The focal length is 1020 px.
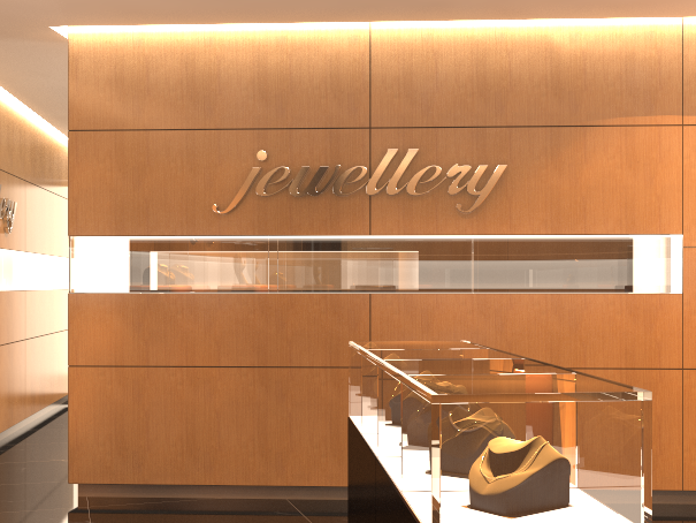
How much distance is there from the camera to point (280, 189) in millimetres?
7123

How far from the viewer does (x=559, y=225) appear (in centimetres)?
697

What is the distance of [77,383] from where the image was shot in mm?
7287

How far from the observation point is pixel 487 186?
6971mm

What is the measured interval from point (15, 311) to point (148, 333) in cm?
371

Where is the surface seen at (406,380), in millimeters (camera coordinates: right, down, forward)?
(179, 363, 3099)

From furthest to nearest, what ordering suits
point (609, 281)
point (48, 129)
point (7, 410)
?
point (48, 129), point (7, 410), point (609, 281)

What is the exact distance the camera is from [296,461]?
7.12 m

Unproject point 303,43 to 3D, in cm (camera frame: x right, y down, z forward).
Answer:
(-31, -152, 718)

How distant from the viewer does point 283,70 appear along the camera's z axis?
719 cm

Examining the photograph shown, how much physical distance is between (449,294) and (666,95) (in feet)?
6.61

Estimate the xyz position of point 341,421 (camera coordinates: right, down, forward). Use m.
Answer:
(-0.05, 1.11, 7.09)

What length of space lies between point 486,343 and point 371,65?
6.86 ft

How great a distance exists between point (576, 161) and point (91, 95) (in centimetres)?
344

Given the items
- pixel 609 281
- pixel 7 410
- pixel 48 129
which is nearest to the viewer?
pixel 609 281

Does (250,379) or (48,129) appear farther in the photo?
(48,129)

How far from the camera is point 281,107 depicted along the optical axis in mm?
7187

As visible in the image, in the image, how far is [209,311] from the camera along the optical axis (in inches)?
284

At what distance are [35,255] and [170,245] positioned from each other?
4.63 m

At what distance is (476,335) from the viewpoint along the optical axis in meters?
7.01

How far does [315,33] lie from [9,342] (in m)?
4.93

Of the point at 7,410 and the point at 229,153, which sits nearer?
the point at 229,153
